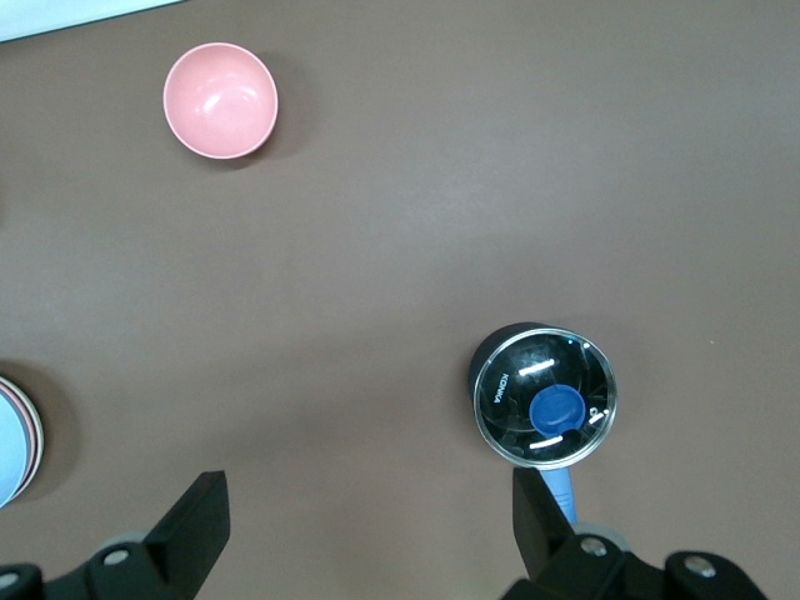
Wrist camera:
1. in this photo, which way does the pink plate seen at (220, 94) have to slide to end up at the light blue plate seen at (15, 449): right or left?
left
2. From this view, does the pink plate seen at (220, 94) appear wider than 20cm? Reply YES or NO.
NO
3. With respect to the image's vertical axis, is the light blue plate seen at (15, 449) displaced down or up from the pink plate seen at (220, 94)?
down
